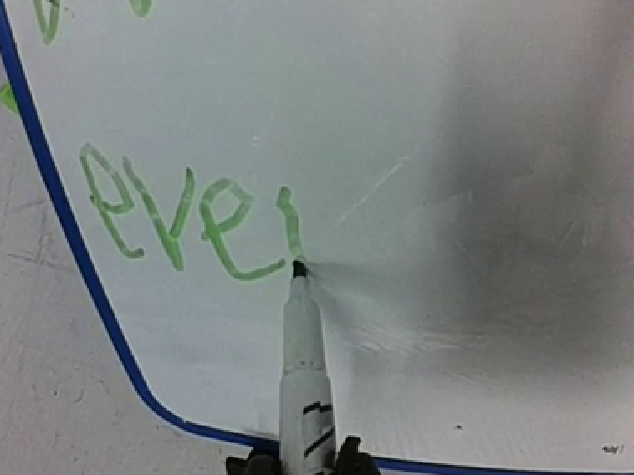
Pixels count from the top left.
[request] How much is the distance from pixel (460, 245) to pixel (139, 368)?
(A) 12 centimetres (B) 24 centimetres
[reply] (A) 12 centimetres
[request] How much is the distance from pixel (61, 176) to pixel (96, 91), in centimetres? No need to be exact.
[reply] 3 centimetres
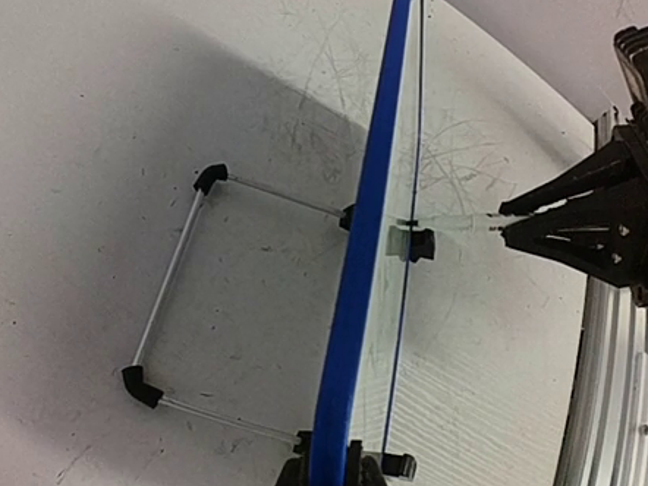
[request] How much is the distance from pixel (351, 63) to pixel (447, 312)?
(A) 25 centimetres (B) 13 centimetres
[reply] (A) 25 centimetres
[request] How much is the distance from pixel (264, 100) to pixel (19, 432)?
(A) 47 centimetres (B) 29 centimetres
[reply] (B) 29 centimetres
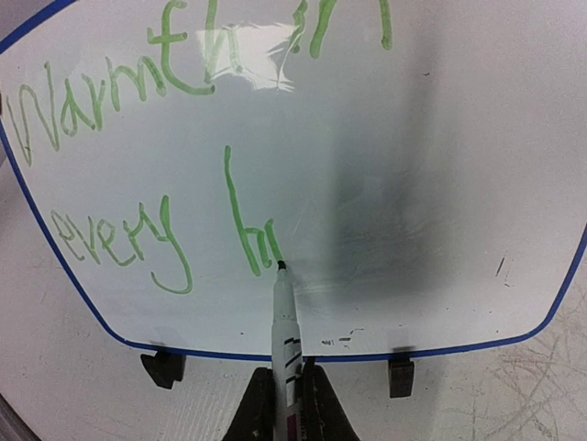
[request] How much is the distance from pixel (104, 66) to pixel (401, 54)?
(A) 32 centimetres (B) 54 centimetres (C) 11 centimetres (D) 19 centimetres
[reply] (C) 11 centimetres
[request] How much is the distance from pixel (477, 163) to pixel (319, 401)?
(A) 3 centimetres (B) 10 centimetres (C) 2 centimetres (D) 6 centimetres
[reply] (B) 10 centimetres
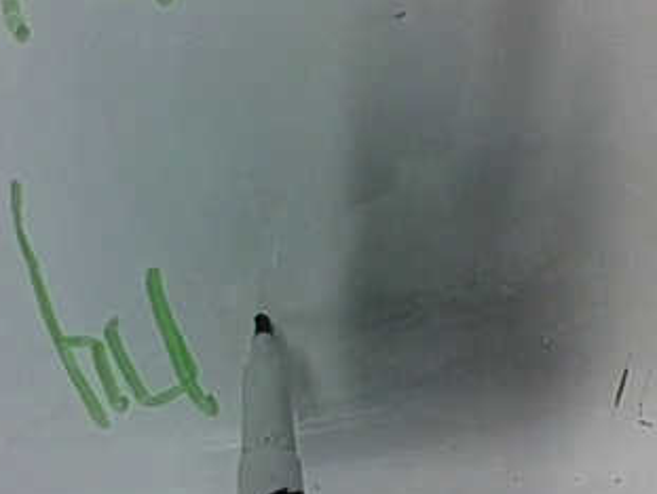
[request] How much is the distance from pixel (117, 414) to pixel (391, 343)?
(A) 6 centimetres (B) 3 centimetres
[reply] (A) 6 centimetres
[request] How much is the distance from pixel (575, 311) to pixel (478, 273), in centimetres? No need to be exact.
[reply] 2 centimetres
